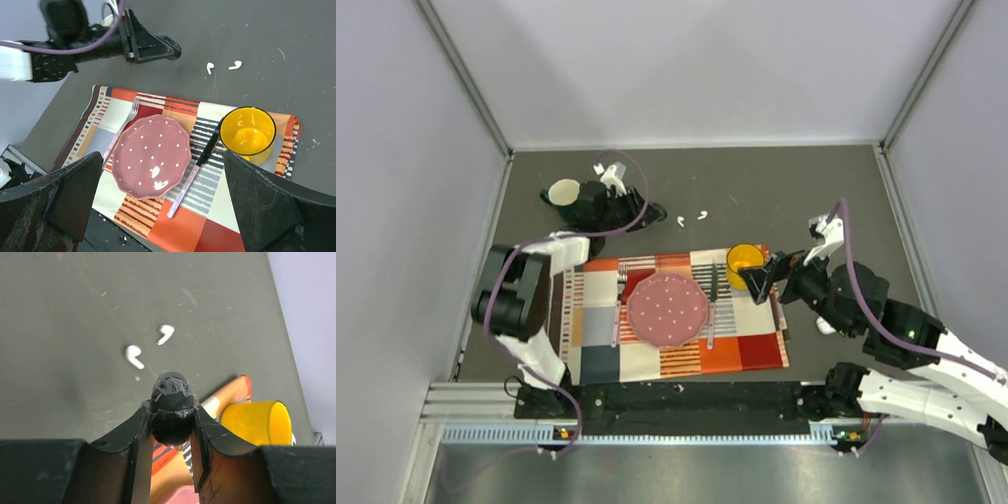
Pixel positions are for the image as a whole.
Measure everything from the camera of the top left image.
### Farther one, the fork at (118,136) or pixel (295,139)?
The fork at (118,136).

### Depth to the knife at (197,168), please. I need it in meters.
0.422 meters.

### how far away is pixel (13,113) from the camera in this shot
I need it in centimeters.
69.5 centimeters.

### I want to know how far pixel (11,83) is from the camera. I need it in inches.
26.2 inches.

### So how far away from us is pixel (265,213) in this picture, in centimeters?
8.8 centimeters.

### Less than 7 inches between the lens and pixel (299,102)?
No.

